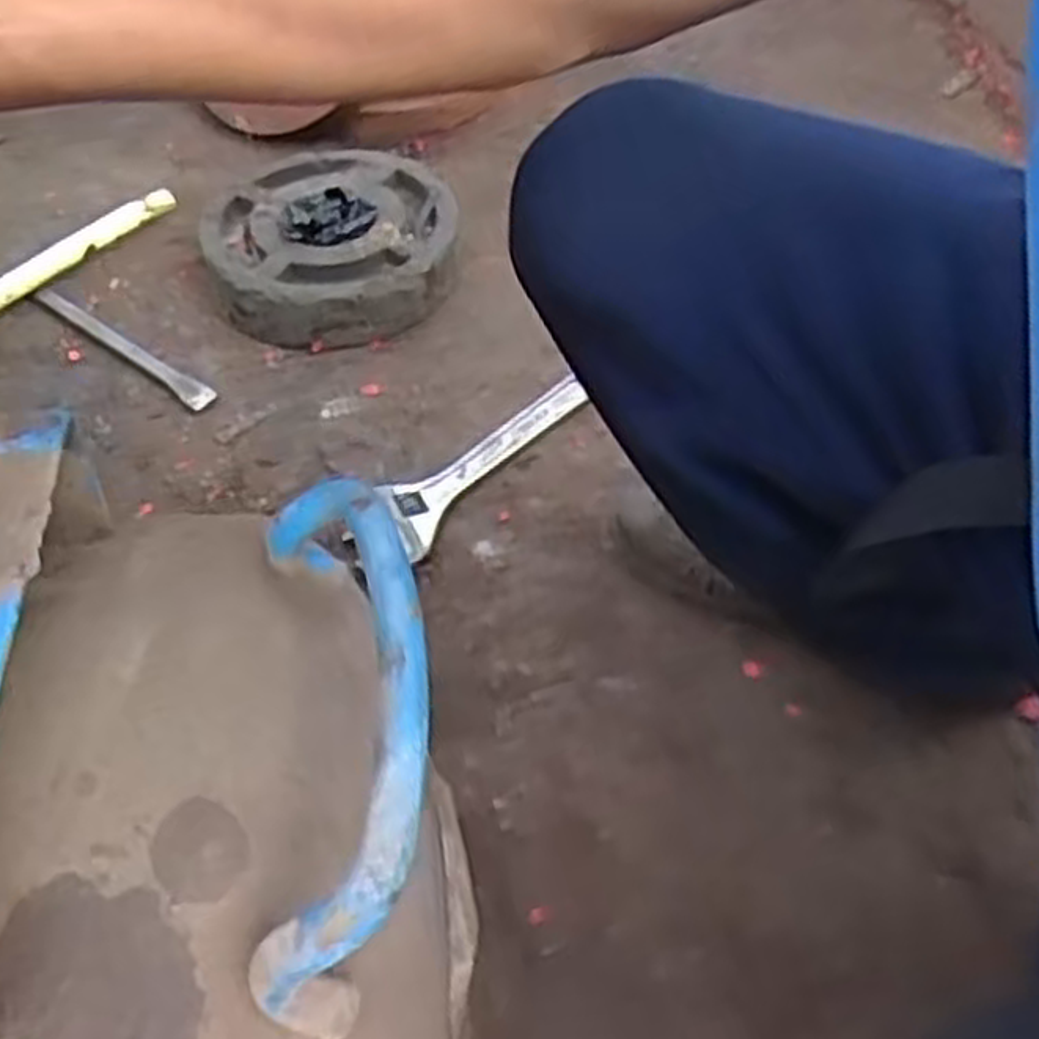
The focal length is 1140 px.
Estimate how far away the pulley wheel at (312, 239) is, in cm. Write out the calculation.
Opposite edges: (199, 250), (456, 250)
Physical span ~ 24.6 cm
Span in the image = 456 - 199 = 257 px
Distance from the camera = focal length * physical span / span in the image = 1140 * 24.6 / 257 = 109.1 cm
